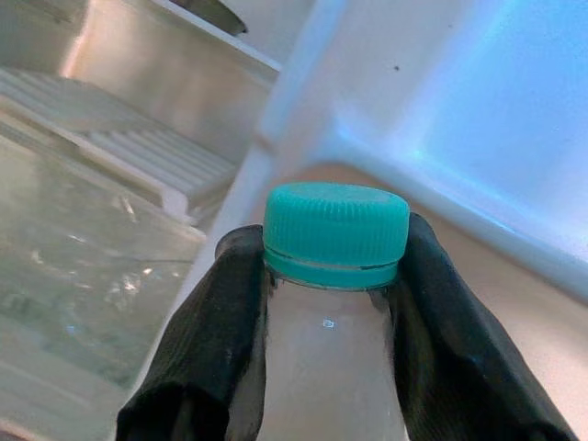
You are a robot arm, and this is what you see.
Q: At what distance from the camera does the spot at pixel column 349, row 318 appear? Use a full sentence.
A: The spot at pixel column 349, row 318 appears at a camera distance of 7.8 cm.
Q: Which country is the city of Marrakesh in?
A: Morocco
Q: How far is the spot at pixel column 335, row 260 from where the picture was taken? Use a full sentence.
A: From where the picture was taken, the spot at pixel column 335, row 260 is about 6.9 cm away.
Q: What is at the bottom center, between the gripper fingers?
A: It is a bottle, held between the two dark fingers.
Q: If I'm looking through this camera, how far away is the teal ribbed screw cap at column 334, row 235? Use a full sentence.
A: The estimated depth of the teal ribbed screw cap at column 334, row 235 from the camera is 6.8 cm.
Q: Give an estimate of the distance between the teal ribbed screw cap at column 334, row 235 and the spot at pixel column 349, row 318. Use a full sentence.
A: The direct distance between the teal ribbed screw cap at column 334, row 235 and the spot at pixel column 349, row 318 works out to 2.1 cm.
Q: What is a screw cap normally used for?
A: Sealing a bottle
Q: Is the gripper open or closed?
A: The gripper is closed around an object.
